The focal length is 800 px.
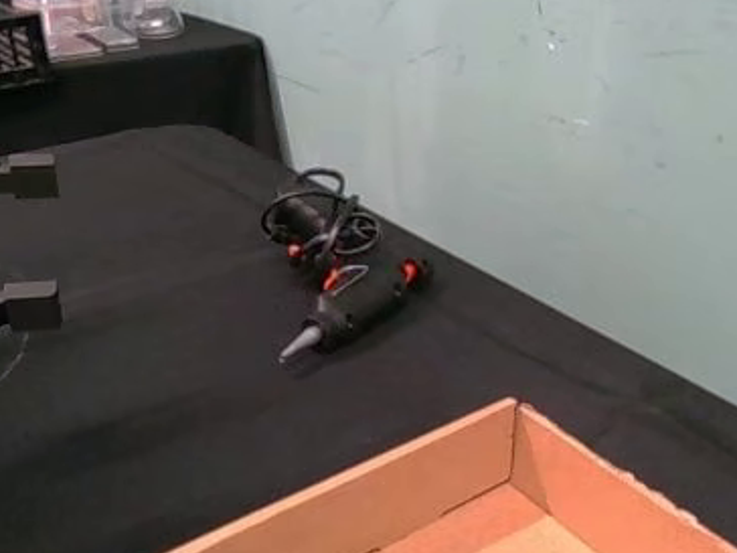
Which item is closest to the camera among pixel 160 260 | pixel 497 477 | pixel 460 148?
pixel 497 477

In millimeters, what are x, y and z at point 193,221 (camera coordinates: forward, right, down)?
(581, -128, -39)

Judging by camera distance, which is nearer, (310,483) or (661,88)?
(310,483)

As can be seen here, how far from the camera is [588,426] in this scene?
36.4 cm

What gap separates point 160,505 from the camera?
1.052ft

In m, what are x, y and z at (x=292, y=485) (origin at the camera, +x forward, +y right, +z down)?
(0.332, -0.032, 0.088)

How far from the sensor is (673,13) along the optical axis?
0.666 m

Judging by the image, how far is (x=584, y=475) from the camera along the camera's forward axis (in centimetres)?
29.0

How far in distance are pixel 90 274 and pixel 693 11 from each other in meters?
0.504

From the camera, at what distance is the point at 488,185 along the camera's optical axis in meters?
0.919

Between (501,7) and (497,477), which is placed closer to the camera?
(497,477)

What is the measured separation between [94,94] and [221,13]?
0.349 meters

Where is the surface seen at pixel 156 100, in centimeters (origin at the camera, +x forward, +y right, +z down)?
(119.0, -31.4, -26.0)

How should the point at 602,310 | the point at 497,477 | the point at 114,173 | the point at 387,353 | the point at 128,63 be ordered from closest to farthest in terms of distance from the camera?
the point at 497,477, the point at 387,353, the point at 114,173, the point at 602,310, the point at 128,63

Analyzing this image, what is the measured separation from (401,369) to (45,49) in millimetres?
848

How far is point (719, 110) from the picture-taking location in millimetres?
653

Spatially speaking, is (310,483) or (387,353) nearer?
(310,483)

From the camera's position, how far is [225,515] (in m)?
0.316

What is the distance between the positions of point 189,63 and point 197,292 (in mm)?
807

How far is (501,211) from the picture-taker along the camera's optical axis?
3.002ft

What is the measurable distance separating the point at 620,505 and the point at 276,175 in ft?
1.481

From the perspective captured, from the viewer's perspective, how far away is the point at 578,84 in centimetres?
77.0

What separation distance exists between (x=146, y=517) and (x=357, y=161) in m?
0.874
